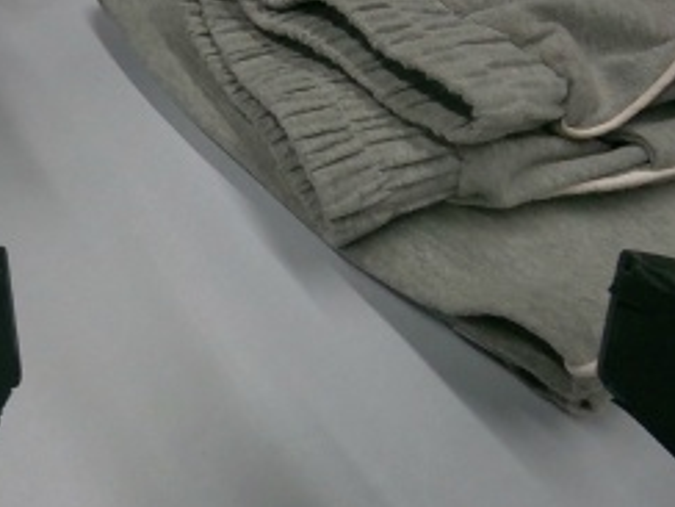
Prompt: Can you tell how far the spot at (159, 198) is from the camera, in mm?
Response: 195 mm.

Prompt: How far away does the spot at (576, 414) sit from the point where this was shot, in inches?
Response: That's 6.4 in.

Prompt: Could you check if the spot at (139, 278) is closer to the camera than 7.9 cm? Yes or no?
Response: No

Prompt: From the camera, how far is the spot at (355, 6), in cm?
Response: The depth is 17.5 cm.

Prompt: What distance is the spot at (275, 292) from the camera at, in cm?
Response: That's 17.8 cm.

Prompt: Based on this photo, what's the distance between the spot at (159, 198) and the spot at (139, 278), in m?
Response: Best guess: 0.031 m.

